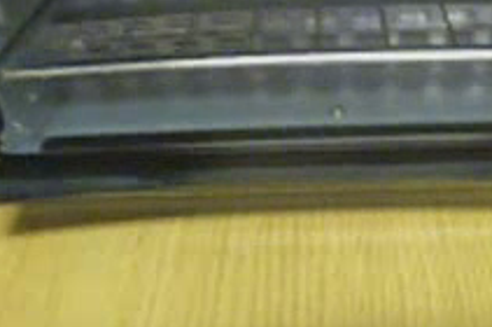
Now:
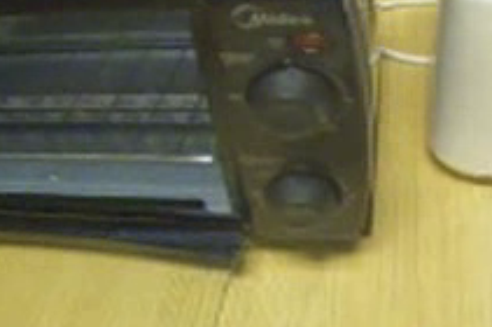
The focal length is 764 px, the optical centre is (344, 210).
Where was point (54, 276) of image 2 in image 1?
[392, 239]
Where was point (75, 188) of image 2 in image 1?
[385, 121]
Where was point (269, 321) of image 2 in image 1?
out of view
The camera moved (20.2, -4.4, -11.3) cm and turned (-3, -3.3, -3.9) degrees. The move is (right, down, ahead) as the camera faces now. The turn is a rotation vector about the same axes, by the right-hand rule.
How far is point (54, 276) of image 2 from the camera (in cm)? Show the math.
Match in image 1: (392, 239)
Lens distortion: too large to triangulate
Depth ≈ 41.5 cm
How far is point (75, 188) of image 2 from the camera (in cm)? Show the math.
Match in image 1: (385, 121)
Lens distortion: too large to triangulate
Depth ≈ 44.0 cm
